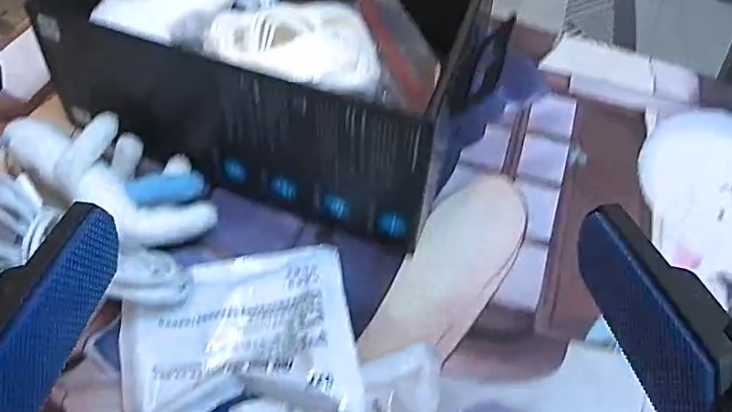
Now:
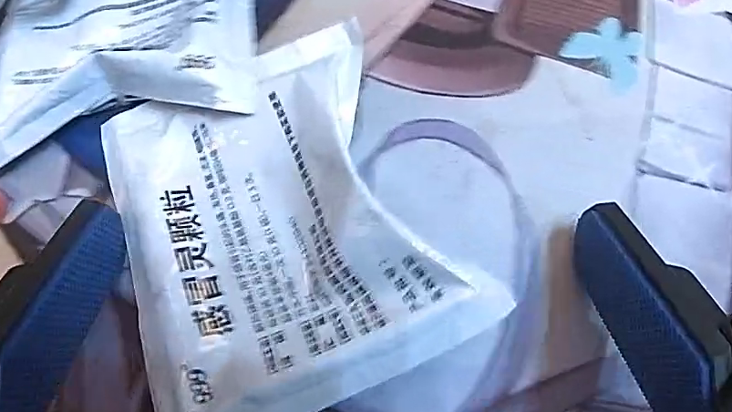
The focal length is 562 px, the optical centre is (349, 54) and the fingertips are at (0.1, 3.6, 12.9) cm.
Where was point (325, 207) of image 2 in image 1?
out of view
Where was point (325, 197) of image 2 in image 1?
out of view
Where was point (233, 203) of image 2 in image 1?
out of view
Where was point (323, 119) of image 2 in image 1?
out of view
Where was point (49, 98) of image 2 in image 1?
[194, 398]
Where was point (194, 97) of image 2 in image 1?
[319, 405]
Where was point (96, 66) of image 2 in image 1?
[234, 378]
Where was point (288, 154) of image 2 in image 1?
out of view
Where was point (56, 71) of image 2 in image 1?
[193, 372]
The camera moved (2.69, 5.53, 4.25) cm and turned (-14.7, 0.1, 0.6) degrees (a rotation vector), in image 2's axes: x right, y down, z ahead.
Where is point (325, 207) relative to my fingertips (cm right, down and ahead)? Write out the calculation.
Match in image 1: out of view, so can't triangulate
Depth by eye ≈ 11.1 cm
Right of the camera = (x - centre x) · depth / focal length = (325 - 349) · 11.1 / 562 = -0.5 cm
Down from the camera = (y - centre y) · depth / focal length = (207 - 54) · 11.1 / 562 = 3.0 cm
Offset = (right, down, depth) - fingertips = (-0.5, 3.0, 11.1) - (0.1, 3.6, 12.9) = (-0.6, -0.6, -1.8) cm
Between the fingers? yes
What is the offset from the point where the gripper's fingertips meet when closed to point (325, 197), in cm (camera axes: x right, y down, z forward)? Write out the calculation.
Match in image 1: out of view, so can't triangulate
Depth by eye ≈ 11.2 cm
Right of the camera = (x - centre x) · depth / focal length = (325 - 349) · 11.2 / 562 = -0.5 cm
Down from the camera = (y - centre y) · depth / focal length = (197 - 54) · 11.2 / 562 = 2.8 cm
Offset = (right, down, depth) - fingertips = (-0.5, 2.8, 11.2) - (0.1, 3.6, 12.9) = (-0.6, -0.8, -1.7) cm
Between the fingers? maybe
